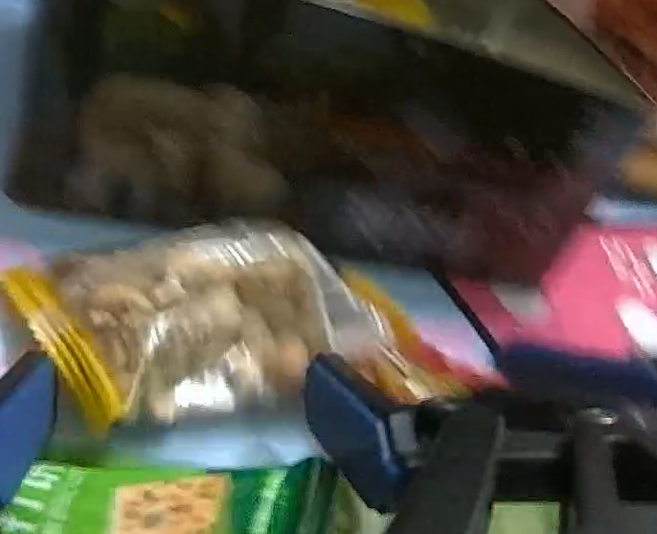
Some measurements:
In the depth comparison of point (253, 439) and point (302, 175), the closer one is point (253, 439).
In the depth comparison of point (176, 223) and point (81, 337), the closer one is point (81, 337).
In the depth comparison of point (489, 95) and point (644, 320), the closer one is point (489, 95).
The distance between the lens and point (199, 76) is 17.7 centimetres.
